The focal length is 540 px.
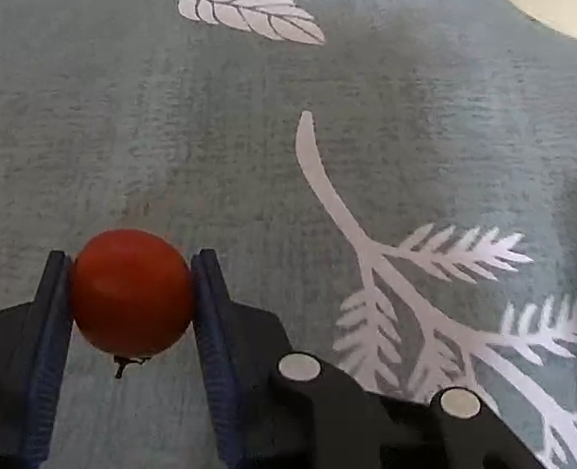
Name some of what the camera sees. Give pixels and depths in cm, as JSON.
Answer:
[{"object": "red tomato-like fruit", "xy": [130, 303], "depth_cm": 10.6}]

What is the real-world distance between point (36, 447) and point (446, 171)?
159 millimetres

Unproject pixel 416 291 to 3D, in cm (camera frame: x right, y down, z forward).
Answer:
(4.1, 1.9, 16.6)

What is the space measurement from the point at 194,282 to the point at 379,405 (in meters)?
0.051

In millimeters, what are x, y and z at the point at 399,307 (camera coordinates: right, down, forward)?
(35, 23, 163)

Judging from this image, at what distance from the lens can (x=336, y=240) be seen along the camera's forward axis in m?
0.174

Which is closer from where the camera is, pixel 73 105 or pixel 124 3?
pixel 73 105

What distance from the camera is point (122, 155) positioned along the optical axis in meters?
0.189

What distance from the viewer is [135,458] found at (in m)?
0.139

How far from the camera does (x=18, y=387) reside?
77mm

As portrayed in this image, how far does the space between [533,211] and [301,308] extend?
0.092 metres

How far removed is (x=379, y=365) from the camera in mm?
155

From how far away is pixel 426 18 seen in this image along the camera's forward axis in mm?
233

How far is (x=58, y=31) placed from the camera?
0.731 feet

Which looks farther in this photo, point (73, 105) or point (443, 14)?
point (443, 14)

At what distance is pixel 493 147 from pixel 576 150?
4.0cm

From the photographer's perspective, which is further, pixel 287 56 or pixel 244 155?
pixel 287 56

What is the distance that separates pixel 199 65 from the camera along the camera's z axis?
211mm
